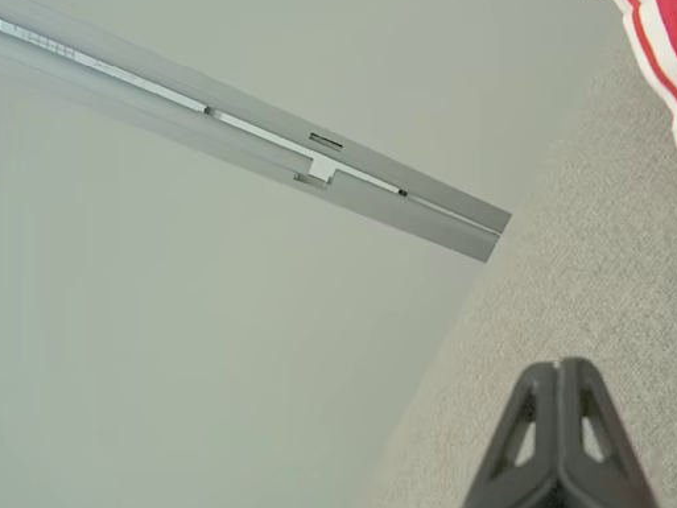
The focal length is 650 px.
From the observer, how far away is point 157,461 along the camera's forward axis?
3.116ft

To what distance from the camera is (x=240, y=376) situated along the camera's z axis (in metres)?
0.90

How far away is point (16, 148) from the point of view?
2.527 feet

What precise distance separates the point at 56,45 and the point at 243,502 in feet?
2.05

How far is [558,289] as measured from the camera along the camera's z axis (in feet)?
1.09

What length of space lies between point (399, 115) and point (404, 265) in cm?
18.2

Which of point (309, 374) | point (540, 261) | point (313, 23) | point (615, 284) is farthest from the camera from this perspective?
point (309, 374)

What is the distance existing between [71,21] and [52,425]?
477mm

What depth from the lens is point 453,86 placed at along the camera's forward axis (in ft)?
2.39

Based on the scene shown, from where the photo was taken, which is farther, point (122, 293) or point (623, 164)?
point (122, 293)

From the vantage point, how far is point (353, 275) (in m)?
0.83

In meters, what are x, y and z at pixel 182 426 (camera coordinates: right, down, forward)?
(-0.199, 0.229, 0.929)

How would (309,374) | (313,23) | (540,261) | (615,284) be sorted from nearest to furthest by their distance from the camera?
(615,284)
(540,261)
(313,23)
(309,374)

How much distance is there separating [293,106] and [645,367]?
1.924 feet

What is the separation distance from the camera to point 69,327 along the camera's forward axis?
2.829ft

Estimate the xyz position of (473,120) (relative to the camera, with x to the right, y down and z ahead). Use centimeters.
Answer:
(14.9, -15.1, 74.3)

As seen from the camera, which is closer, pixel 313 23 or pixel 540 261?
pixel 540 261

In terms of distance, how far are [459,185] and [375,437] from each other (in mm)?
385

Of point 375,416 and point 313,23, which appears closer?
point 313,23

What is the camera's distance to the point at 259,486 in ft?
3.21

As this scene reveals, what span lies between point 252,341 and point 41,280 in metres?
0.23

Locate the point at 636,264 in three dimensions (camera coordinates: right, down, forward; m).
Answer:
(0.124, 0.003, 0.259)

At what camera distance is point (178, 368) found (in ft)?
2.92
